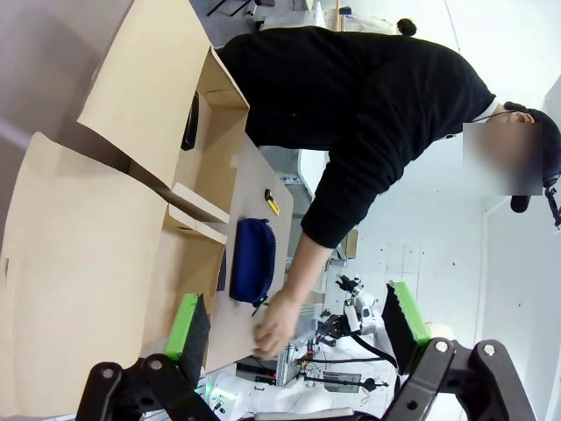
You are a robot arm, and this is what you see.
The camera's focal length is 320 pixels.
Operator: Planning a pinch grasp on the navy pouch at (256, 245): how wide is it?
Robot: Probably around 10.5 centimetres.
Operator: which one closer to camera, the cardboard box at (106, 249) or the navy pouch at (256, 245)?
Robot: I'd say the cardboard box.
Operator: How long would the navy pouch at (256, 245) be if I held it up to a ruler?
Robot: It's about 21.3 centimetres long.
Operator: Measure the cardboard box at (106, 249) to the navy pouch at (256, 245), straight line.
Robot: approx 55.6 centimetres
